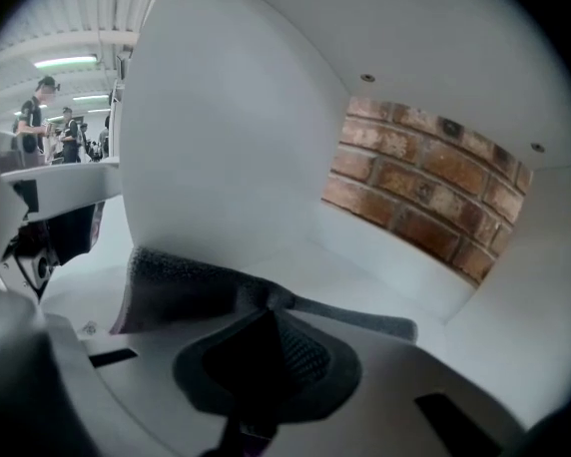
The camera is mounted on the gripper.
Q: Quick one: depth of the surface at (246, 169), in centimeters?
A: 12.7 cm
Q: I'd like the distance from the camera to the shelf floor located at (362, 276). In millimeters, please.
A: 201 mm
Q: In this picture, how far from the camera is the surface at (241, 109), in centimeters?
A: 10.4 cm
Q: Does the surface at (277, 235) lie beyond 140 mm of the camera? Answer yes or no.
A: yes
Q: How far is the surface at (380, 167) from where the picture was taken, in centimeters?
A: 23.7 cm
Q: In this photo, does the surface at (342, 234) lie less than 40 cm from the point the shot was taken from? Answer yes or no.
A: yes
